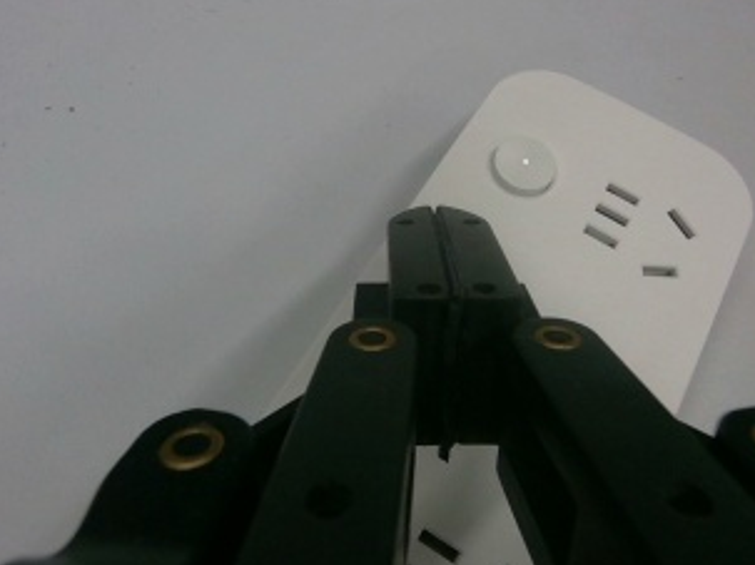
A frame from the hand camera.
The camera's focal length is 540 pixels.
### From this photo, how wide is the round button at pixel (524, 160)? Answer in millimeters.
15 mm, roughly.

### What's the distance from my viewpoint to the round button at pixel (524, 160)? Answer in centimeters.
Maybe 12.5 cm.

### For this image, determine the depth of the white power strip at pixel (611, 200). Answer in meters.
Roughly 0.125 m from the viewpoint.

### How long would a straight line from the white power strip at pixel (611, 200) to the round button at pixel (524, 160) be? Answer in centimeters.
My estimate is 2.2 cm.

